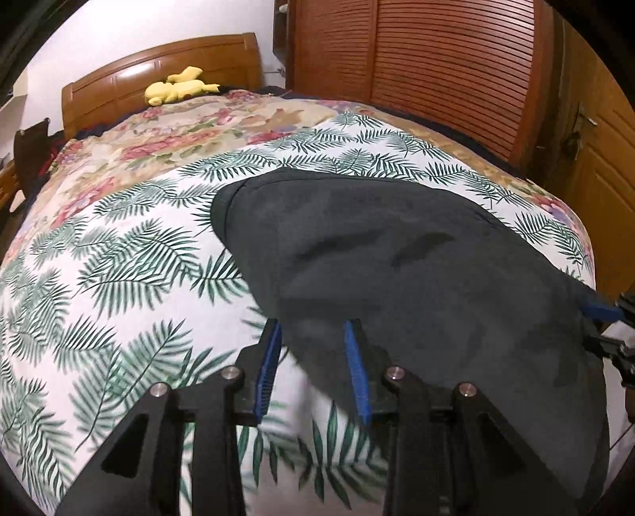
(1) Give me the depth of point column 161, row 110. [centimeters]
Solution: About 95.5 cm.
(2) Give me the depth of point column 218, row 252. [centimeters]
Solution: About 26.1 cm.
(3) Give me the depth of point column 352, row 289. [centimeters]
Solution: About 14.5 cm.
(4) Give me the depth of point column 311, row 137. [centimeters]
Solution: About 54.1 cm.
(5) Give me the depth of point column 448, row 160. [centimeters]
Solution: About 42.9 cm.
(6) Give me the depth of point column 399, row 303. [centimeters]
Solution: About 13.7 cm.
